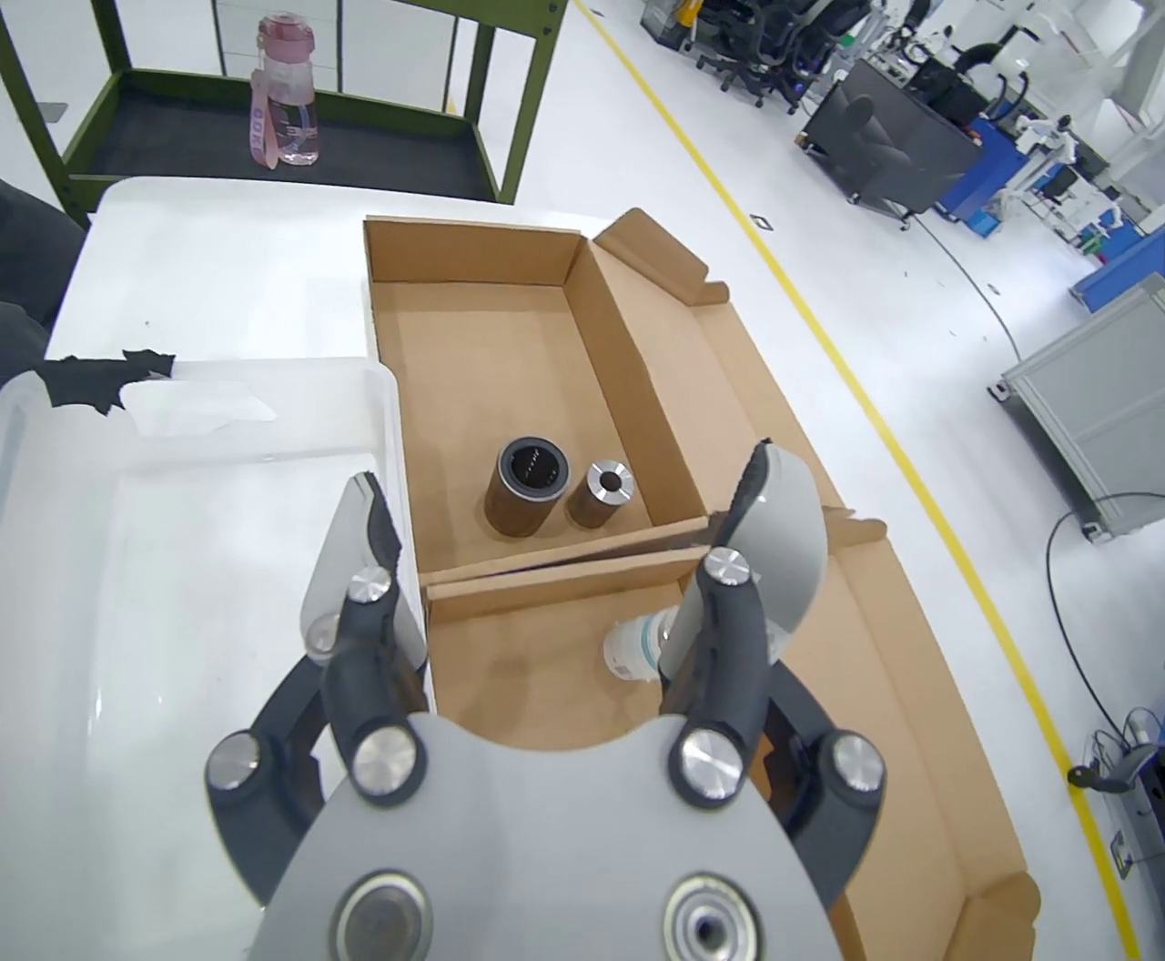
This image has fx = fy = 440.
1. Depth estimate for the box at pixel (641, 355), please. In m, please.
0.383 m
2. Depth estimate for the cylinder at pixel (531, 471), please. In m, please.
0.316 m
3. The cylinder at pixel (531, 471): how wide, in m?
0.045 m
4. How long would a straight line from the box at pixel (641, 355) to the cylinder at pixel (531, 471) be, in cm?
15.1 cm
